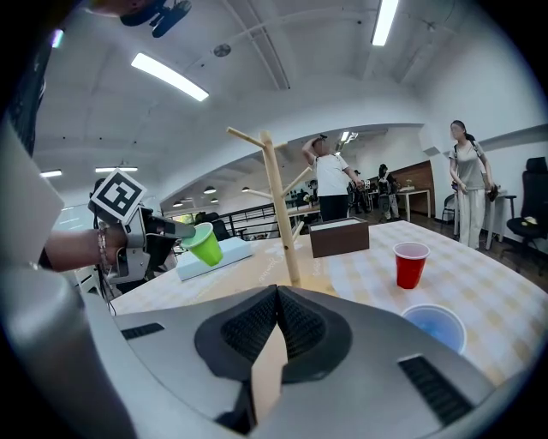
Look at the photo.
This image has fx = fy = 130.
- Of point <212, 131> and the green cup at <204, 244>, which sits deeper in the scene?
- Point <212, 131>.
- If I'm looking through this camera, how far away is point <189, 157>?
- 317.9 cm.
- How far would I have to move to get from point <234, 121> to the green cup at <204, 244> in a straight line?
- 358.9 cm.
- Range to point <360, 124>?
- 196.2 cm.
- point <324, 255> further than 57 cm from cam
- No.
